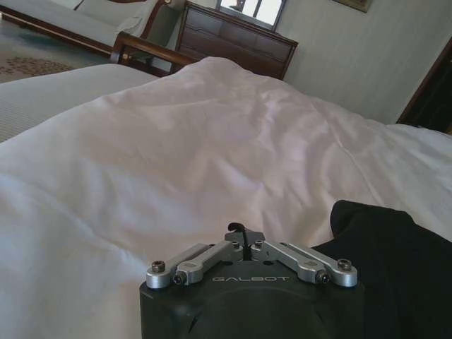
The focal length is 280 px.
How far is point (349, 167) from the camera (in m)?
0.541
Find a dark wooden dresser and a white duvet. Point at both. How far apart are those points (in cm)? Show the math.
Dark wooden dresser: at (209, 33), depth ≈ 273.7 cm
White duvet: at (140, 174), depth ≈ 25.9 cm
Difference in the image plane ≈ 138.3 cm
Depth difference = 273.7 − 25.9 = 247.8 cm
Distance = √(difference in the image plane² + depth difference²) = √(138.3² + 247.8²) = 283.8 cm
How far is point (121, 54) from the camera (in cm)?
147.4
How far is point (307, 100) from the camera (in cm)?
112.3
